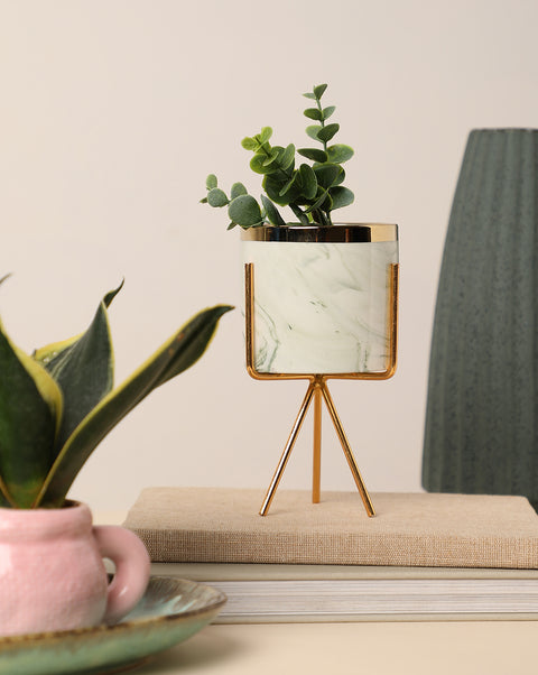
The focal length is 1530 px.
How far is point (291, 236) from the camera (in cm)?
85.9
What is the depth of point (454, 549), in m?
0.811
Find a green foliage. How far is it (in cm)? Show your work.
Location: (290, 175)
Endpoints: (230, 218), (341, 144)
Span in pixels = √((341 − 230)² + (218 − 144)²) = 133 px
True span ≈ 7.6 cm
Distance from the camera = focal length × true span / span in pixels = 1530 × 7.6 / 133 = 87.4 cm
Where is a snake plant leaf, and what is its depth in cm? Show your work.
Location: (128, 399)
Endpoints: (34, 505), (222, 305)
Span in pixels = √((222 − 34)² + (505 − 305)²) = 274 px
True span ≈ 12.4 cm
Distance from the camera = focal length × true span / span in pixels = 1530 × 12.4 / 274 = 69.2 cm
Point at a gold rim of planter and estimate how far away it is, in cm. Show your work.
Location: (323, 233)
Endpoints: (241, 233), (397, 232)
Span in pixels = √((397 − 241)² + (233 − 232)²) = 156 px
True span ≈ 8.7 cm
Distance from the camera = focal length × true span / span in pixels = 1530 × 8.7 / 156 = 85.3 cm
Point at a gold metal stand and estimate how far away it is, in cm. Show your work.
Location: (318, 393)
Endpoints: (316, 502), (390, 265)
Span in pixels = √((390 − 316)² + (502 − 265)²) = 248 px
True span ≈ 14.5 cm
Distance from the camera = focal length × true span / span in pixels = 1530 × 14.5 / 248 = 89.5 cm
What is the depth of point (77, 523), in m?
0.708
